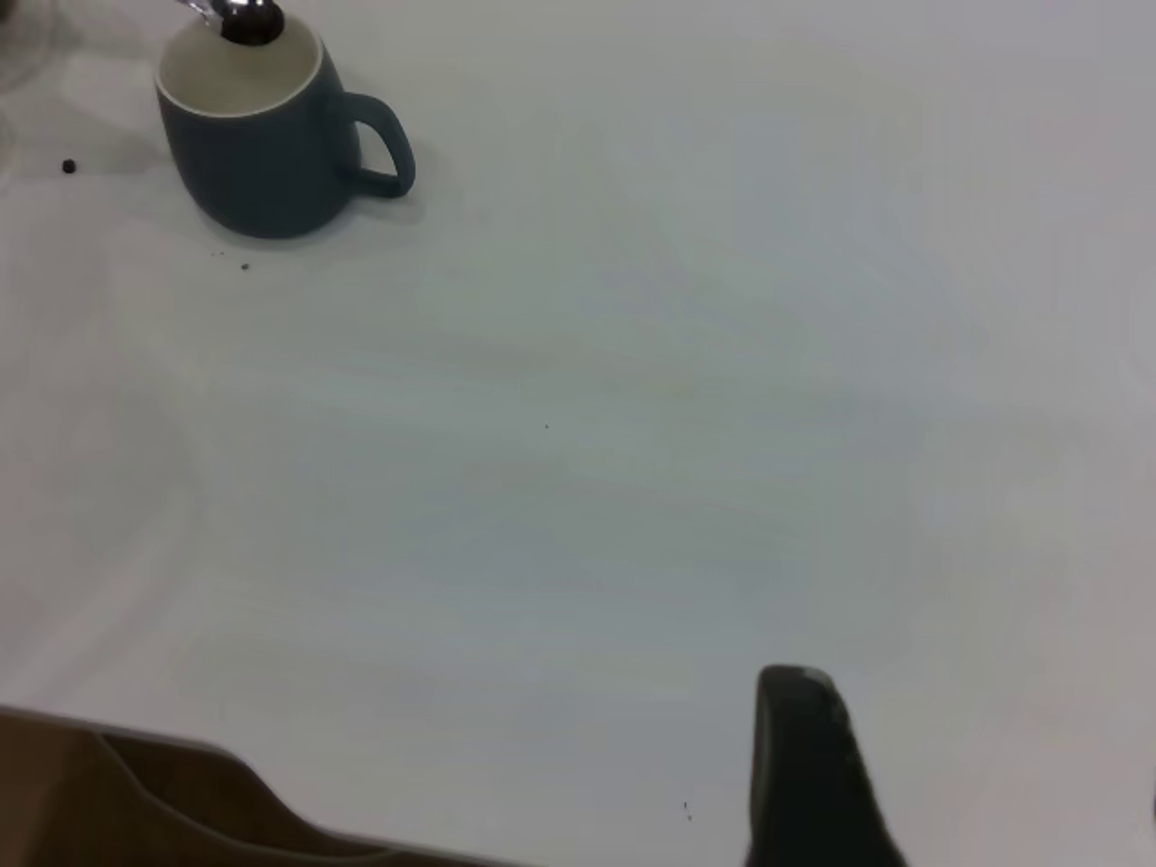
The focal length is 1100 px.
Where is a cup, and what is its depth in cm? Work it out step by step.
Position in the image: (255, 154)
Endpoints: (170, 147), (339, 78)
Span in pixels = sqrt((339 - 170)^2 + (147 - 78)^2) = 183 px
Physical span: about 9.0 cm
Distance = focal length * physical span / span in pixels = 1100 * 9.0 / 183 = 54.1 cm
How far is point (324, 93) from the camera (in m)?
0.52
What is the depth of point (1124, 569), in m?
0.49
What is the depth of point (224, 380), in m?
0.55
